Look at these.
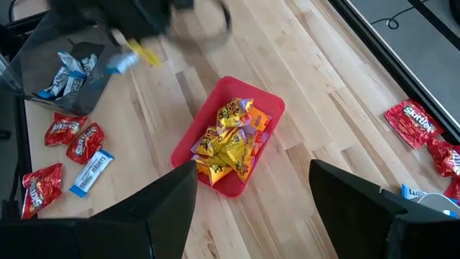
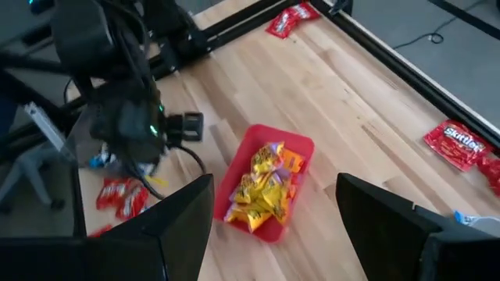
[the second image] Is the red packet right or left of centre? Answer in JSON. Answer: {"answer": "right"}
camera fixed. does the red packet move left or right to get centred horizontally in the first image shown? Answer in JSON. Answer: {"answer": "right"}
